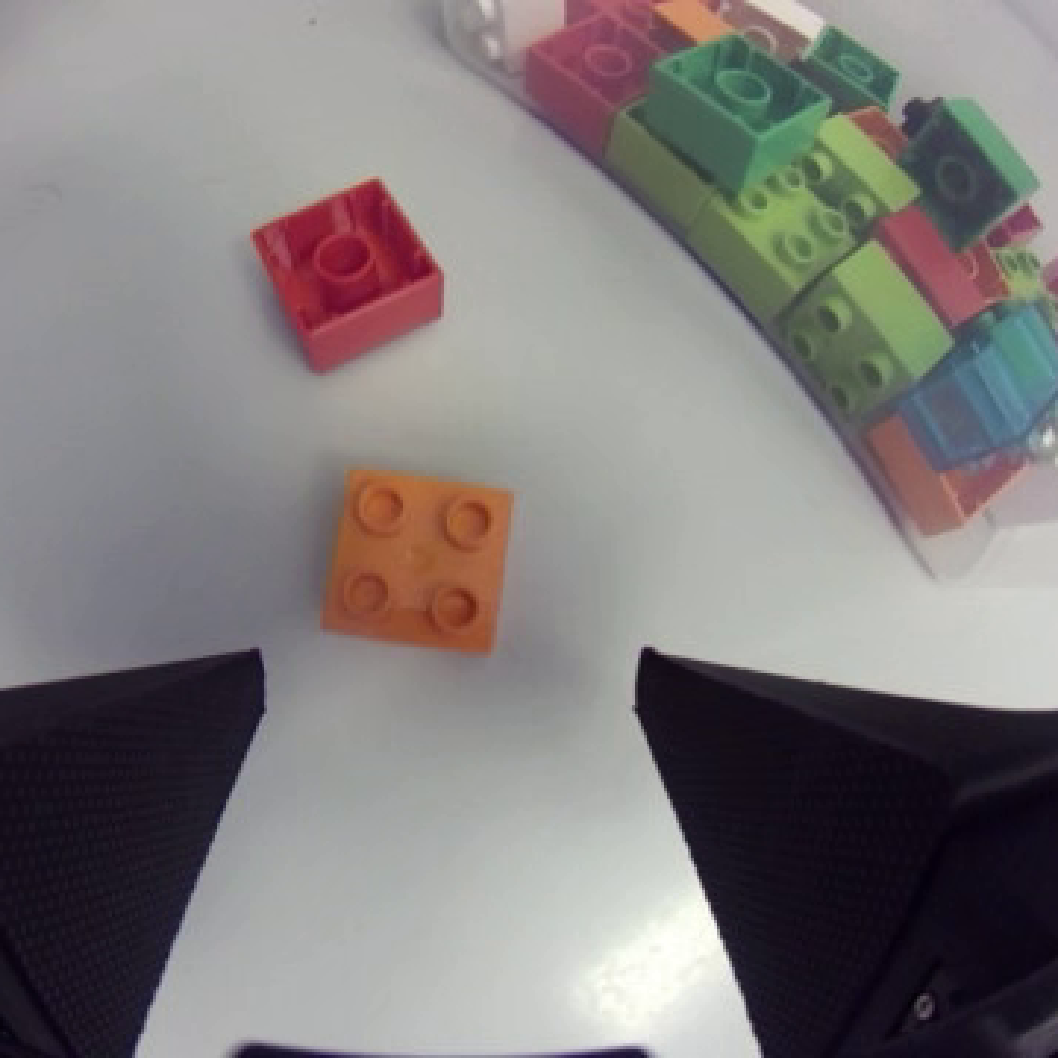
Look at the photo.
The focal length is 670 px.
- Please work out how wide the orange brick at (418, 553) is.
- 3.1 cm
- Is it the orange brick at (418, 553) or the red brick at (345, 271) that's closer to the camera?
- the orange brick
